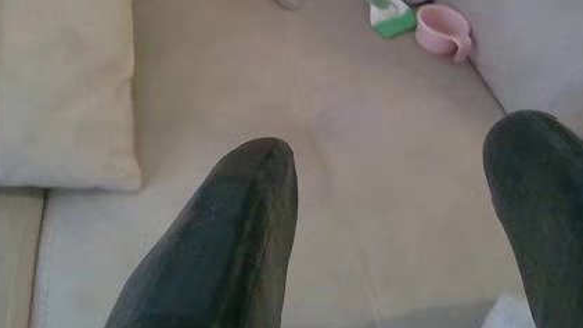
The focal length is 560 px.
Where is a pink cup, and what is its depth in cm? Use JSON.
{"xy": [443, 31], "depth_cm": 81.5}
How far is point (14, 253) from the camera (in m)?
0.513
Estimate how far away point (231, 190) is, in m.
0.075
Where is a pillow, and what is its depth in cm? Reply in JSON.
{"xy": [15, 60], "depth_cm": 51.3}
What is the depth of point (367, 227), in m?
0.575
